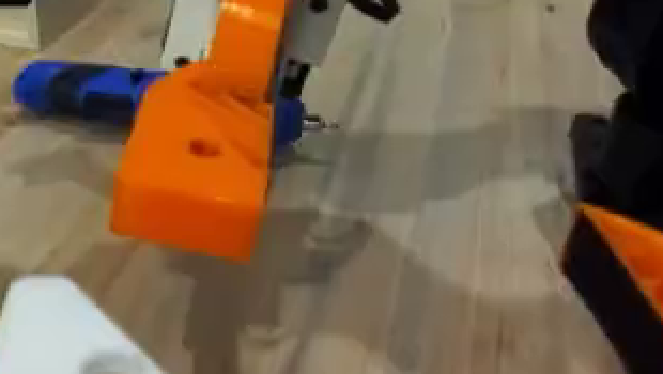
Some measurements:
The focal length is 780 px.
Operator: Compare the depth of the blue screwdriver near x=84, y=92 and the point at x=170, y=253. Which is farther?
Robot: The blue screwdriver near x=84, y=92
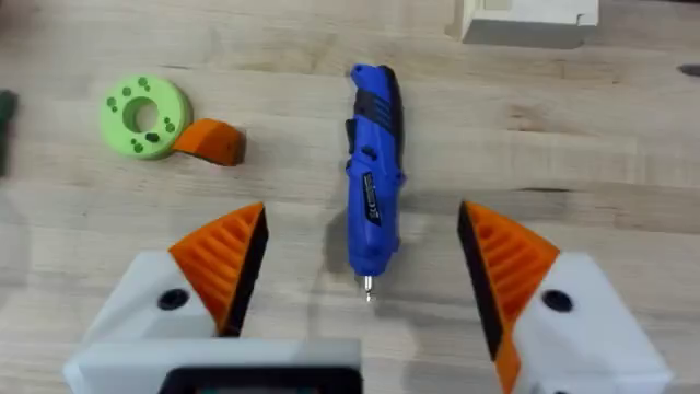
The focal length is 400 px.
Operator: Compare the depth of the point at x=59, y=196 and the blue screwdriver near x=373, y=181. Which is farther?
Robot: The point at x=59, y=196
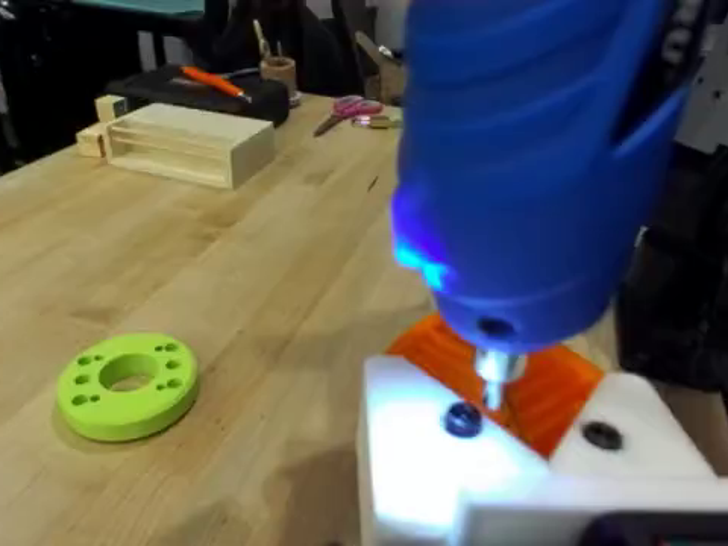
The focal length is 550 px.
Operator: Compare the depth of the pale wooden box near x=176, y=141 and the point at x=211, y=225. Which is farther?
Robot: The pale wooden box near x=176, y=141
